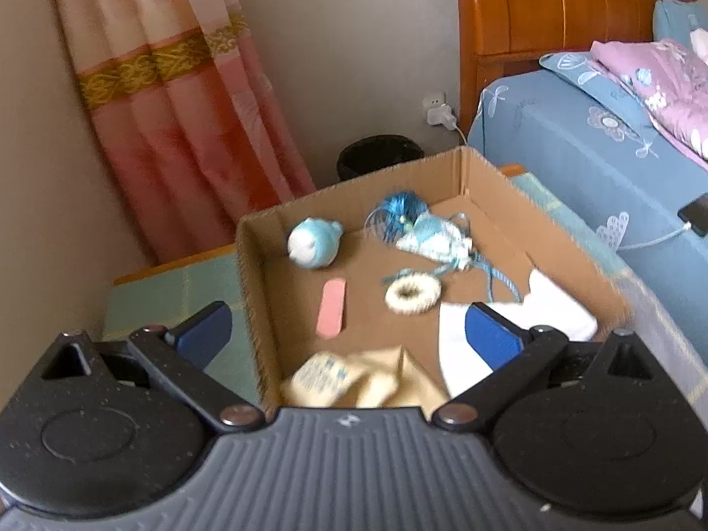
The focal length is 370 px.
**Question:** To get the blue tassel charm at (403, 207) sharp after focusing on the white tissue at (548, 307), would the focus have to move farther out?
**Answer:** Yes

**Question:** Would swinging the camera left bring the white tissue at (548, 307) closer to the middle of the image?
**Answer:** No

